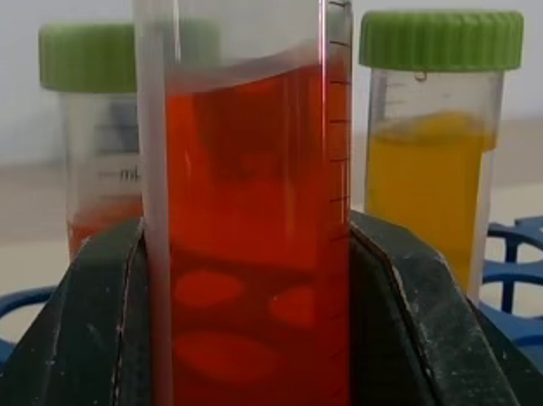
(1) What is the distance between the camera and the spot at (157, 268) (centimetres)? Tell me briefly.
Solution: The spot at (157, 268) appears at a camera distance of 8.6 centimetres.
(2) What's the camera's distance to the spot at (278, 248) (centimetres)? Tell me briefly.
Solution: The spot at (278, 248) appears at a camera distance of 8.1 centimetres.
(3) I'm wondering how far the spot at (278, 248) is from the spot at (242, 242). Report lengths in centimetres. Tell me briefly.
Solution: The straight-line distance between the spot at (242, 242) and the spot at (278, 248) is 0.4 centimetres.
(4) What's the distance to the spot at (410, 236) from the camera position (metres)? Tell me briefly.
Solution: The depth of the spot at (410, 236) is 0.087 metres.
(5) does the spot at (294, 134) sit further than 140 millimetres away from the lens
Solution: nope
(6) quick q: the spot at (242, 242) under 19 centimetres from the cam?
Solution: yep
